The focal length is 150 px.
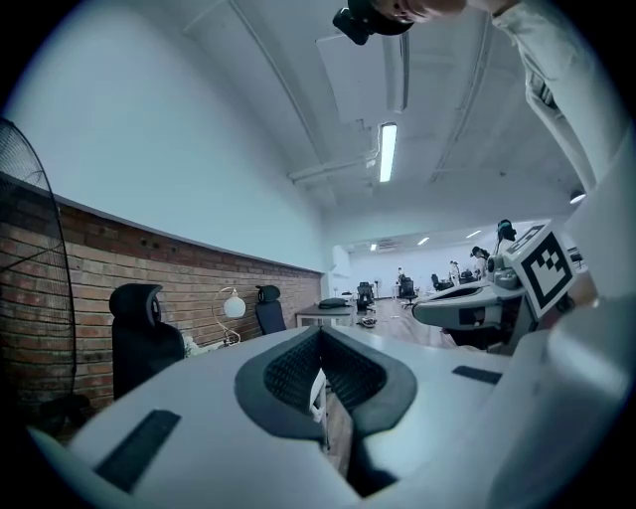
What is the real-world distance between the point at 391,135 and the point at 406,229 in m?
2.163

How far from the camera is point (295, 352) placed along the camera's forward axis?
76 millimetres

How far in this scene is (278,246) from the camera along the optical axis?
167.5 centimetres

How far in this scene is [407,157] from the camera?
2289 mm

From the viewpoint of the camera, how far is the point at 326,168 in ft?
6.447

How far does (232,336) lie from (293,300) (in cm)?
114.0

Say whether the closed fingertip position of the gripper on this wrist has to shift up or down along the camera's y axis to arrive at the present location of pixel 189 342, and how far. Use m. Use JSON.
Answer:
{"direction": "down", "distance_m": 0.433}

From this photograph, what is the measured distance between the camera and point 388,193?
329.7cm

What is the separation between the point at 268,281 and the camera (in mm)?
1621

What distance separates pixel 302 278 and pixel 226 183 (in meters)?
1.848

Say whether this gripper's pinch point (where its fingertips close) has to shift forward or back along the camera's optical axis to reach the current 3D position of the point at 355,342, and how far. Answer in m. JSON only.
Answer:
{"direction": "back", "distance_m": 0.033}

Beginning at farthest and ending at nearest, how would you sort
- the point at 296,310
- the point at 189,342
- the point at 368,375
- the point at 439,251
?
1. the point at 439,251
2. the point at 296,310
3. the point at 189,342
4. the point at 368,375

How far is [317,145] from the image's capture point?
6.479 feet

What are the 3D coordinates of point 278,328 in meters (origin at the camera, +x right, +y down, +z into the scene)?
(-0.376, 0.695, 1.299)

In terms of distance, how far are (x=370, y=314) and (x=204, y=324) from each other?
4.262 meters

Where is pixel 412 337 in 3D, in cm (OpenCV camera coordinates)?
(177.5, 156.8, 234.9)

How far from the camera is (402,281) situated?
5.046 metres

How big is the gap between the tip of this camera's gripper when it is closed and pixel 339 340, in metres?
0.028

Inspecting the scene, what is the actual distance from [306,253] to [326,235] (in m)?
1.270

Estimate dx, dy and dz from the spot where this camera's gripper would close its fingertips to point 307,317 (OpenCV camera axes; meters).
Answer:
(-0.167, 0.833, 1.899)

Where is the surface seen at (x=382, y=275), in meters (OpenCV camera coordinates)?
(2.383, 0.801, 5.372)

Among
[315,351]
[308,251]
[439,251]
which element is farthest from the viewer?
[439,251]

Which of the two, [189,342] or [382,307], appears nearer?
[189,342]

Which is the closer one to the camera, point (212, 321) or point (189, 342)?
point (189, 342)

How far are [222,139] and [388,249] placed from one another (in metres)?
5.611

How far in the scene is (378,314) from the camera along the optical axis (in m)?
4.157

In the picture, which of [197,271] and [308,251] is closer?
[197,271]
